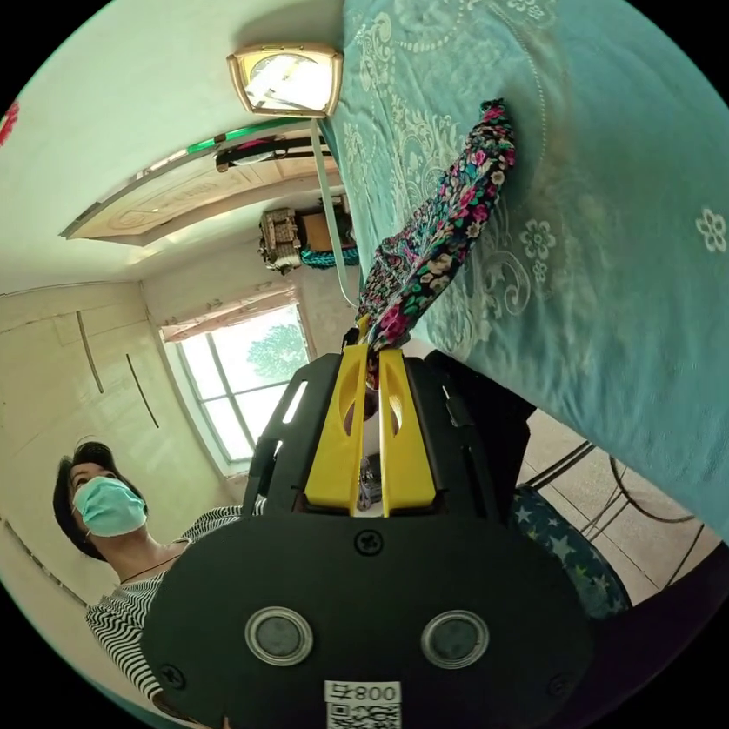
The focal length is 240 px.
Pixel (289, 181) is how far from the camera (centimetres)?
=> Around 164.0 centimetres.
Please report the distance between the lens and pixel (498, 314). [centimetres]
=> Around 25.2 centimetres.
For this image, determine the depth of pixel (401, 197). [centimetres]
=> Around 41.0 centimetres.
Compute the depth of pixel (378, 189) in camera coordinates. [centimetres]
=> Around 52.3 centimetres.
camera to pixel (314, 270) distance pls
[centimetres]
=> Around 293.8 centimetres.
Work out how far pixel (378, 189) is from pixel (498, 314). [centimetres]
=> Around 48.5 centimetres.
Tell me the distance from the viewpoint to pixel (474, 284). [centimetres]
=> Around 28.1 centimetres.
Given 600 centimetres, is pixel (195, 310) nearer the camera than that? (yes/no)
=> Yes.
